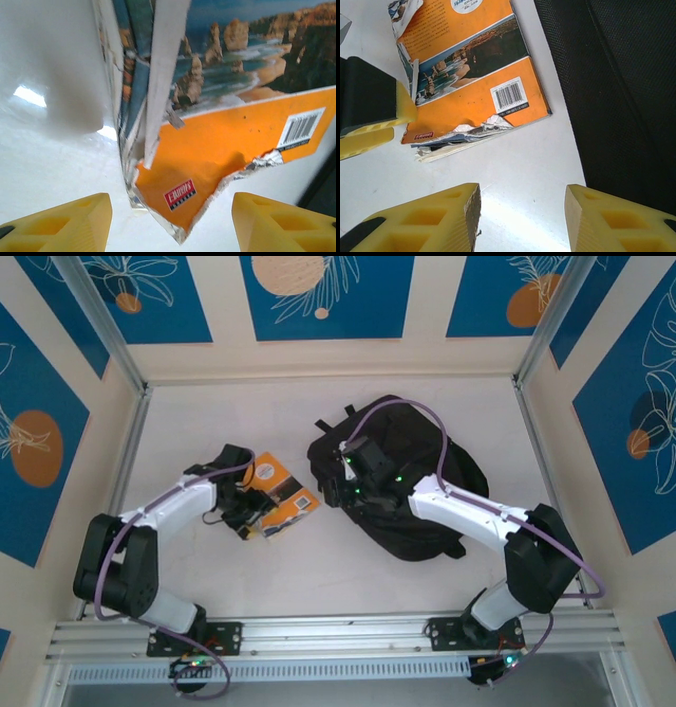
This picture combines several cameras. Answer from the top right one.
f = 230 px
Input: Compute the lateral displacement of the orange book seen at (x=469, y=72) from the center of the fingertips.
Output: Left by 5.9 cm.
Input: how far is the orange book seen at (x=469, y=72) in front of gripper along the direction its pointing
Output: About 17.7 cm.
